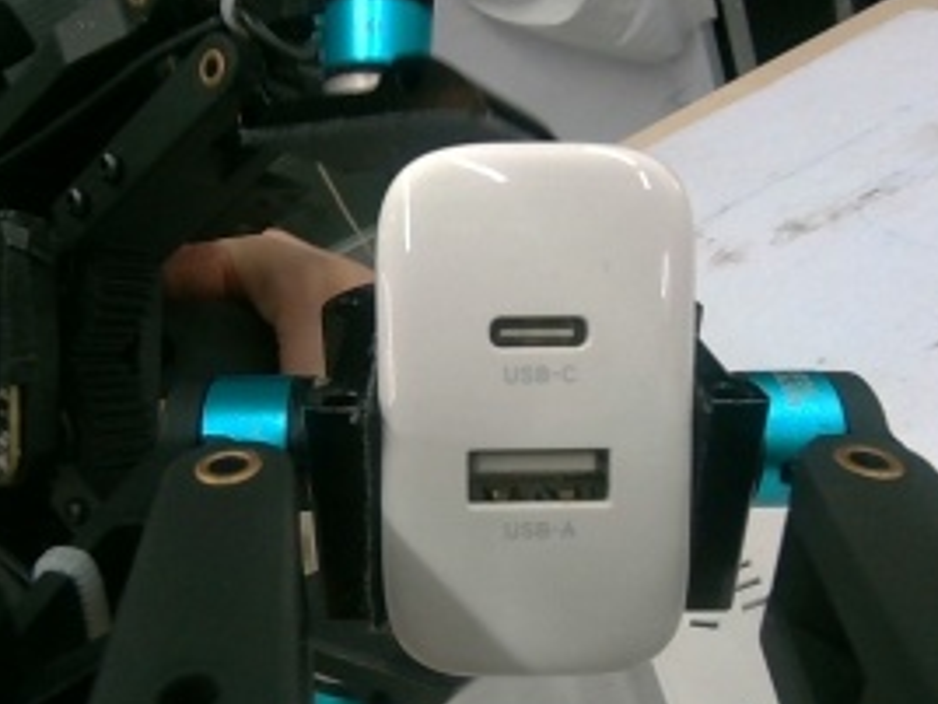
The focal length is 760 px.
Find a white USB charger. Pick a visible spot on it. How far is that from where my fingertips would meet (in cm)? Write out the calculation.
Where the fingertips would meet: pixel (503, 442), depth ≈ 11.2 cm
White USB charger: pixel (537, 422), depth ≈ 8.7 cm
Forward = object depth − fingertip depth = 8.7 − 11.2 = -2.5 cm
Right of the fingertips ≈ 0.2 cm
Down from the fingertips ≈ -0.4 cm
Straight-line distance = √(forward² + right² + down²) = √((-2.5)² + 0.2² + (-0.4)²) = 2.5 cm
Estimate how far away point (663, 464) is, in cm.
8.8
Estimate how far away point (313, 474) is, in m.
0.088
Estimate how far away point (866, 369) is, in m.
0.284
